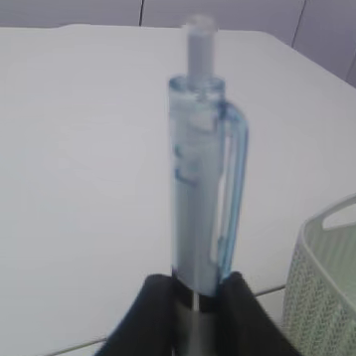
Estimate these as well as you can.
Am I right that point (143, 78) is closer to the camera than the pen at pixel (198, 230), or not? (Y/N)
N
How far does the camera sit from point (252, 135)? Use centimetres. No need to be exact. Use a full sentence.
The camera sees point (252, 135) at a depth of 62 cm.
Which one is less deep in the scene, point (243, 24) or point (347, 120)? Use a full sentence.
Between point (243, 24) and point (347, 120), the one more in the foreground is point (347, 120).
From where the camera stands, is point (5, 83) or point (26, 326) closer? Use a full sentence.
Between point (5, 83) and point (26, 326), the one closer to the camera is point (26, 326).
Distance of the pen at pixel (198, 230) relative to point (5, 83)? Use centimetres. No need to be exact. Use a full sentence.
The real-world distance between point (5, 83) and the pen at pixel (198, 230) is approximately 59 cm.
What's the z-distance of point (252, 213) from the camera? Use centimetres. No need to be exact. Use a full sentence.
Along the camera's viewing axis, point (252, 213) is 48 cm out.
